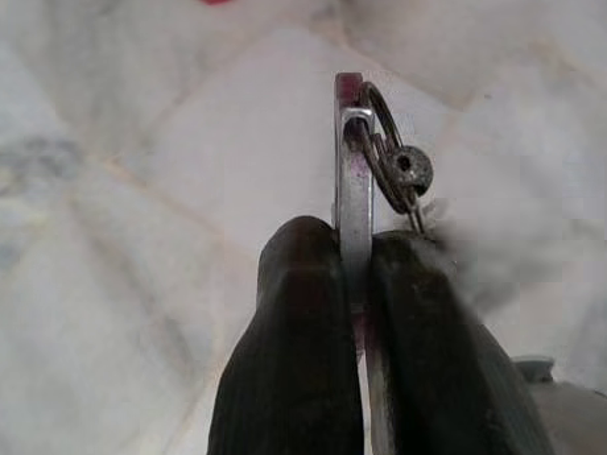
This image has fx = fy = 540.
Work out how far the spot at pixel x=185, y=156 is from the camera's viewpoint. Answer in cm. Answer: 68.8 cm
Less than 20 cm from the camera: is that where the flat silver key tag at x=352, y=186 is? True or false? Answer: true
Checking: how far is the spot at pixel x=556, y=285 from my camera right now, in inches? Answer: 24.6 in
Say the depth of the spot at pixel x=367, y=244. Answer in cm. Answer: 8.4 cm
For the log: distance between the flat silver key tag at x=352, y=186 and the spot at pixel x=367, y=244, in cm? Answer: 1.0 cm
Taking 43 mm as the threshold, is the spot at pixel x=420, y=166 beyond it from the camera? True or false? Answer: true
